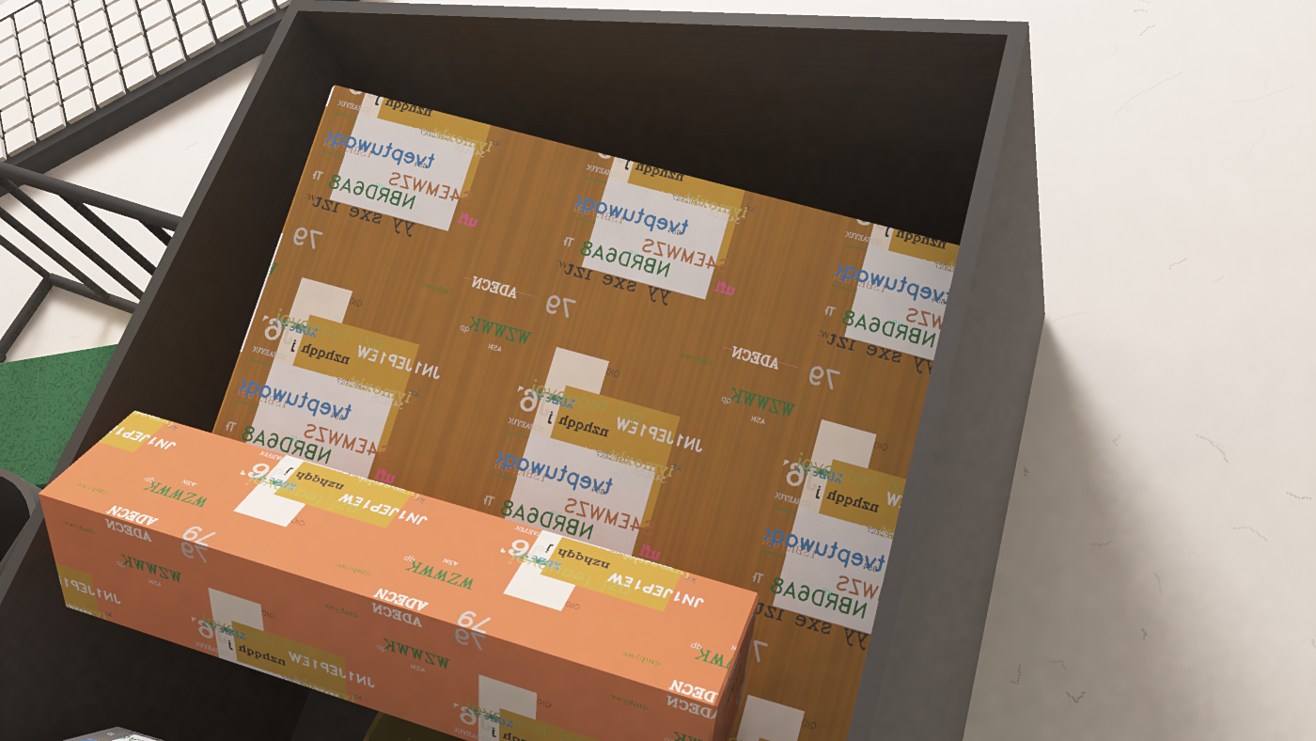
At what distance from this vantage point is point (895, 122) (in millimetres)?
427

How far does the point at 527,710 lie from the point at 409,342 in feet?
0.384

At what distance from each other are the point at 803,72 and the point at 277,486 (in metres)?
0.206

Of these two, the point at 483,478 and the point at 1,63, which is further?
the point at 1,63

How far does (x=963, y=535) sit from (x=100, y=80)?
0.568 meters

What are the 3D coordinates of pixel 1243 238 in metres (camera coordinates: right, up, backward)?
(0.228, 0.052, -0.510)

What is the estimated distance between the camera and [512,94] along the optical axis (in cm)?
47.7

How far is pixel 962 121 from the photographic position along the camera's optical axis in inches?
16.39

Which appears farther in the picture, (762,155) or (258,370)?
(762,155)

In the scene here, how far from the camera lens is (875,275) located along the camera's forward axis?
382mm

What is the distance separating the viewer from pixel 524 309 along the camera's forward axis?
38.5 centimetres

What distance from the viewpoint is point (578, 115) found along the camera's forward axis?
1.564 feet

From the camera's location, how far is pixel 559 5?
0.677 m

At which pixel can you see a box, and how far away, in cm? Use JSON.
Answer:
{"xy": [393, 594], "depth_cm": 32.4}

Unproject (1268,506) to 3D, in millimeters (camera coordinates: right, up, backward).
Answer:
(215, -48, -460)

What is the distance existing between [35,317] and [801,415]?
1.563ft

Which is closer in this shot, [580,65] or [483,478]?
[483,478]

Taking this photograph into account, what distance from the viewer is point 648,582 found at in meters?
0.335
